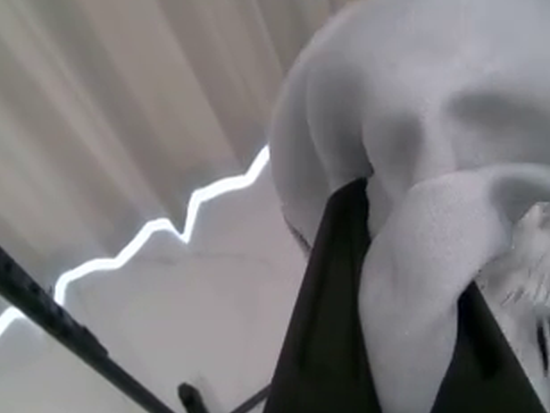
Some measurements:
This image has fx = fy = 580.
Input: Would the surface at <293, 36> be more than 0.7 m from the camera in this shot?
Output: yes
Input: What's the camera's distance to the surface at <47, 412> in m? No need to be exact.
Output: 1.3
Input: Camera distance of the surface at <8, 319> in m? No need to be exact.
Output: 1.5
